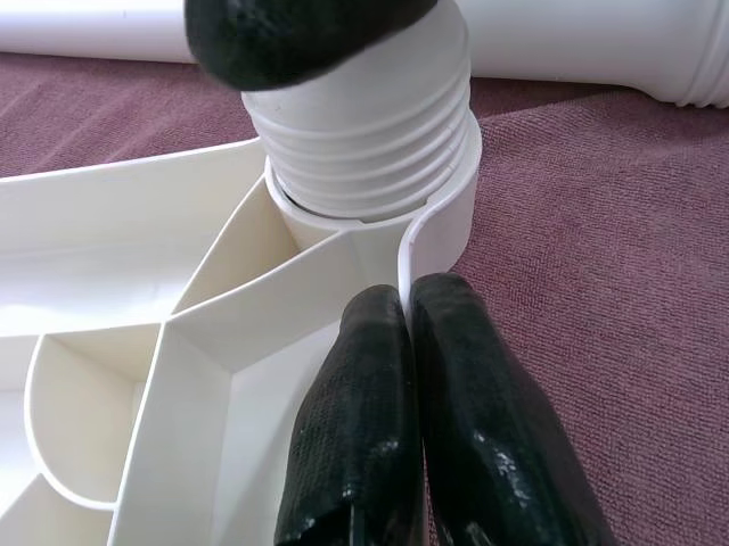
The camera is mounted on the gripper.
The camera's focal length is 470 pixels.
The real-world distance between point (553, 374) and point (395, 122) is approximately 0.087 meters.
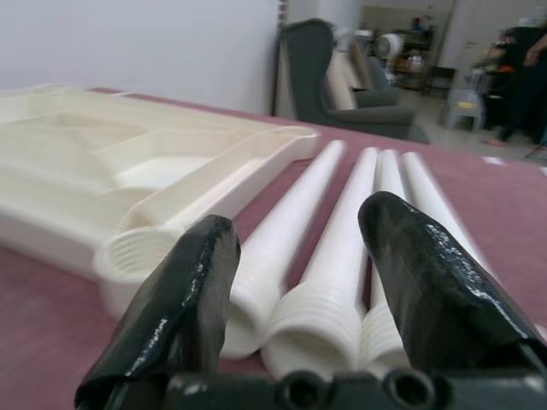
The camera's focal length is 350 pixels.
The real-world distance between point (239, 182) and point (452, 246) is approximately 0.224 meters.
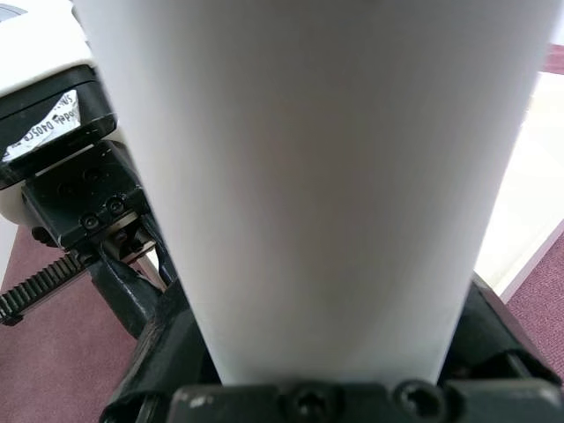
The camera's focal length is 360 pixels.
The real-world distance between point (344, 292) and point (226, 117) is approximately 0.032 meters.
